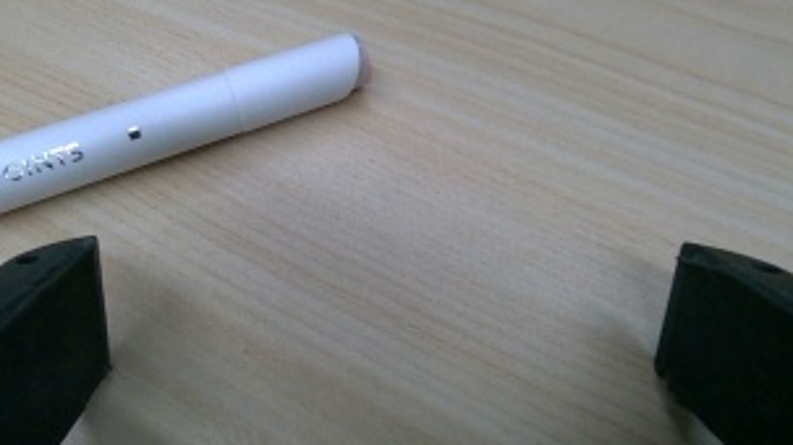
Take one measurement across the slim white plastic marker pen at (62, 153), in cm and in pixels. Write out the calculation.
Actual span ≈ 1.2 cm
Endpoints: (53, 125), (73, 187)
Apparent span = √((73 - 53)² + (187 - 125)²) = 65 px
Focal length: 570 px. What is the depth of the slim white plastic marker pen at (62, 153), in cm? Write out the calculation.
Distance = focal length × actual span / apparent span = 570 × 1.2 / 65 = 10.5 cm
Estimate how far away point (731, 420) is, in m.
0.071
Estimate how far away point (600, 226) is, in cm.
10.8
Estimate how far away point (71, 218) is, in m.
0.109
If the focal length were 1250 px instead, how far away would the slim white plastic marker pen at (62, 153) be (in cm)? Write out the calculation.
Distance = focal length × actual span / apparent span = 1250 × 1.2 / 65 = 23.1 cm
